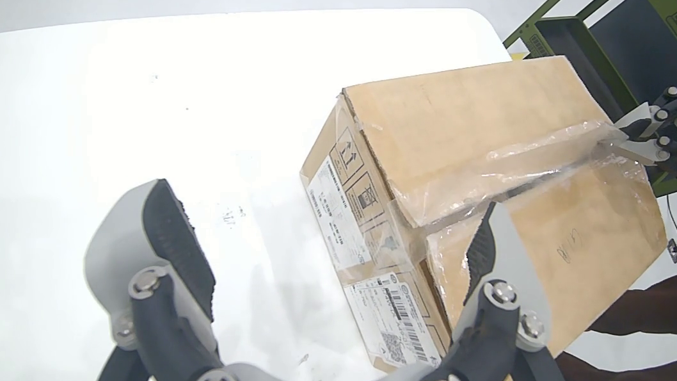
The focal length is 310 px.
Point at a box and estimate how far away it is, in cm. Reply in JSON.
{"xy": [407, 162], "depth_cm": 22.7}
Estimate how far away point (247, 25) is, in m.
0.424
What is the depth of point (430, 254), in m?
0.209
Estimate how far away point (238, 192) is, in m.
0.347
